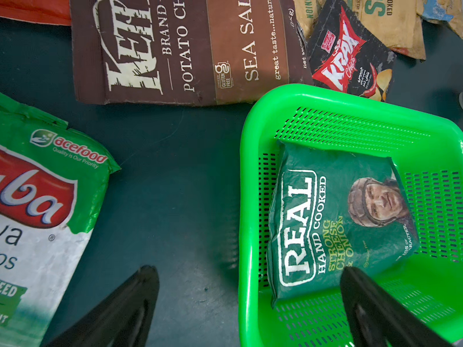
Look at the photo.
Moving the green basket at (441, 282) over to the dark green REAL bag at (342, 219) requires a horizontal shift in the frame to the left.
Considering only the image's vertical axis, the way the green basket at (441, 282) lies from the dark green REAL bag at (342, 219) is down.
